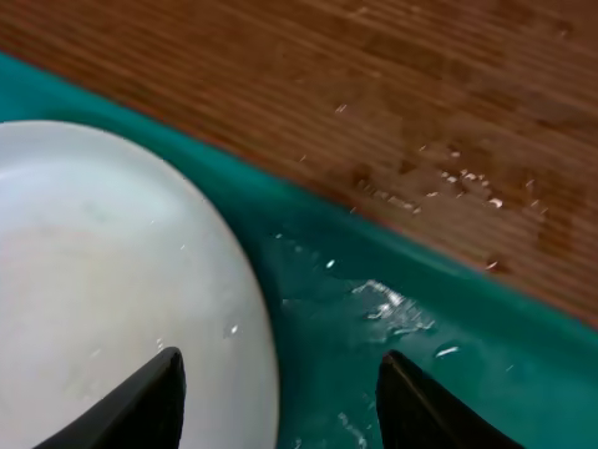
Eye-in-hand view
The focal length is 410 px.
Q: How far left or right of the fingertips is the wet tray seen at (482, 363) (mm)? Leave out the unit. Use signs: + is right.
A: 71
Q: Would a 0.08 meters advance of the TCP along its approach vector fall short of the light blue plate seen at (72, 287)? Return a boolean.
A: False
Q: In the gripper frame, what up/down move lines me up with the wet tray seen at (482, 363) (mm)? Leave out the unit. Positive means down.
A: 32
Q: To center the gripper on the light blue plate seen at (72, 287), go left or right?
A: left
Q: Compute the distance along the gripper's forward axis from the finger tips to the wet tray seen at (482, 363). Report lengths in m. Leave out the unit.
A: 0.036
